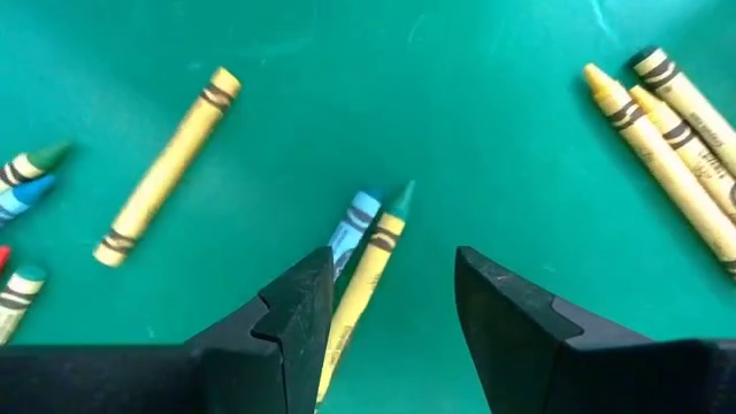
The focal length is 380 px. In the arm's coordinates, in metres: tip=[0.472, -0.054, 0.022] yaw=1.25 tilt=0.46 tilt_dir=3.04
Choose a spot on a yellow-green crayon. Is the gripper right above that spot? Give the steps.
Yellow-green crayon: at (366, 276)
Where the gripper would land: (401, 263)
Offset right in the image ≈ -0.011 m
Offset up in the image ≈ -0.004 m
Image right, in the arm's axes = (cos(yaw), sin(yaw)) = (cos(1.25), sin(1.25)) = (0.315, 0.949)
Image up, in the arm's axes = (-sin(yaw), cos(yaw)) = (-0.949, 0.315)
Move = offset right × image right + offset up × image up = -0.011 × (0.315, 0.949) + (-0.004) × (-0.949, 0.315) = (0.000, -0.012) m
Target = tip + move = (0.472, -0.054) + (0.000, -0.012) = (0.472, -0.066) m
Distance to move = √(0.000² + (-0.012)²) = 0.012 m
Lined up (within 0.02 m)? 0.012 < 0.02, so yes
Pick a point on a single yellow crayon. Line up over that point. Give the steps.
Single yellow crayon: at (167, 167)
Where the gripper would land: (401, 263)
Offset right in the image ≈ -0.083 m
Offset up in the image ≈ 0.034 m
Image right, in the arm's axes = (cos(yaw), sin(yaw)) = (cos(1.25), sin(1.25)) = (0.315, 0.949)
Image up, in the arm's axes = (-sin(yaw), cos(yaw)) = (-0.949, 0.315)
Move = offset right × image right + offset up × image up = -0.083 × (0.315, 0.949) + 0.034 × (-0.949, 0.315) = (-0.058, -0.068) m
Target = tip + move = (0.472, -0.054) + (-0.058, -0.068) = (0.414, -0.122) m
Distance to move = √((-0.058)² + (-0.068)²) = 0.089 m
Lined up already (within 0.02 m)? 0.089 ≥ 0.02, so no
